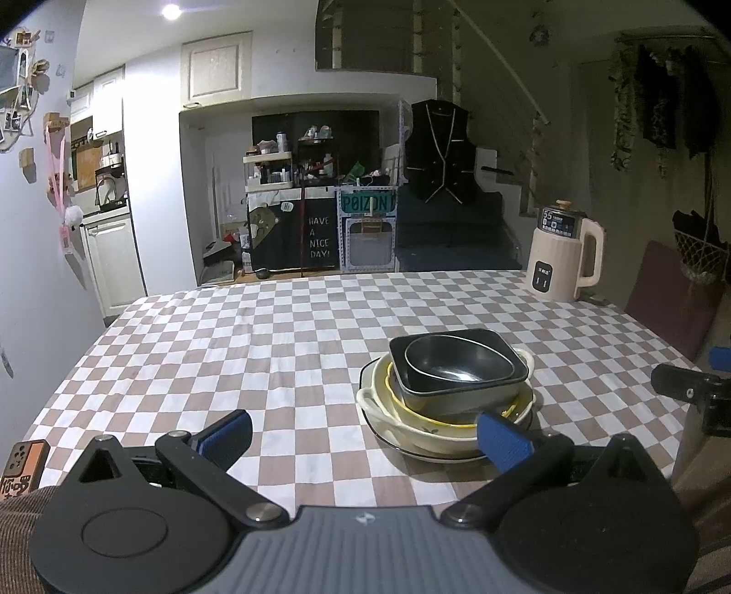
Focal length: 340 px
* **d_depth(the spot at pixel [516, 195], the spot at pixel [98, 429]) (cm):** 188.4
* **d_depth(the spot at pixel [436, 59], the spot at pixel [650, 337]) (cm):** 116.4
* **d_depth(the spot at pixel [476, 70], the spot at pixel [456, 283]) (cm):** 96.9
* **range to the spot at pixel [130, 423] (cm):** 37.2
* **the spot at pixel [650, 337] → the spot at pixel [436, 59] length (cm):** 219.6
